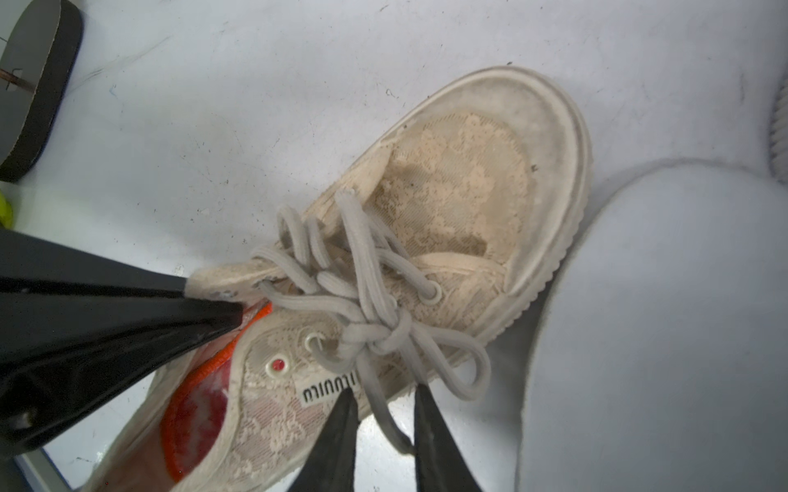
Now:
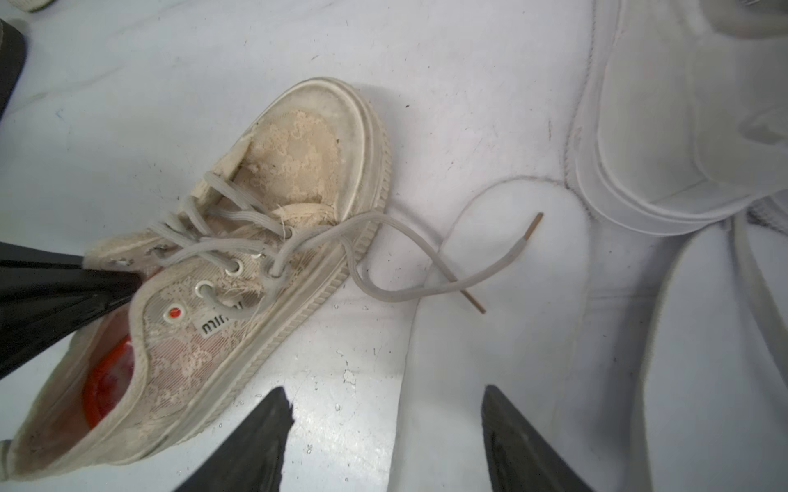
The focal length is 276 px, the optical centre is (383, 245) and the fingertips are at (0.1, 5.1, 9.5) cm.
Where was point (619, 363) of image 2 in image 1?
out of view
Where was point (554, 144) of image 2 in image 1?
[750, 110]
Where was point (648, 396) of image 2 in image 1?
out of view
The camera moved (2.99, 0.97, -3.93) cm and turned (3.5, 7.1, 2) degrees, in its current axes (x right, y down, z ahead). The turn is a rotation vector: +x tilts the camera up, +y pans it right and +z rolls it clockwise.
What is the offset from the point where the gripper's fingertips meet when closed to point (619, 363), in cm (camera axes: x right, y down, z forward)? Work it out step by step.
In image 1: out of view, so can't triangulate
Estimated depth ≈ 15.0 cm
Right of the camera ≈ 12.9 cm
Down from the camera ≈ 6.0 cm
Offset = (right, down, depth) - fingertips = (12.9, 6.0, 15.0) - (0.1, 5.1, 9.5) = (12.8, 0.9, 5.5) cm
Between the fingers? no
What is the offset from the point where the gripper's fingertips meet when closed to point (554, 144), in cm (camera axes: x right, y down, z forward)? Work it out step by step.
In image 1: (750, 110)
Lens distortion: small
Corrected for the turn = (750, 110) rotated by (-3.5, -7.1, -2) degrees = (657, 136)
Disparity in x = 657 - 554 = 103 px
Pixels from centre = 657 - 383 = 274 px
Depth = (focal length * move right - pixels from centre * move ahead) / disparity = (276 * 2.99 - 274 * (-3.93)) / 103 = (825.24 - (-1076.82)) / 103 = 1902.06 / 103 = 18.5 cm
Right of the camera ≈ 11.5 cm
Down from the camera ≈ -6.3 cm
Offset = (right, down, depth) - fingertips = (11.5, -6.3, 18.5) - (0.1, 5.1, 9.5) = (11.4, -11.4, 9.0) cm
Between the fingers? no
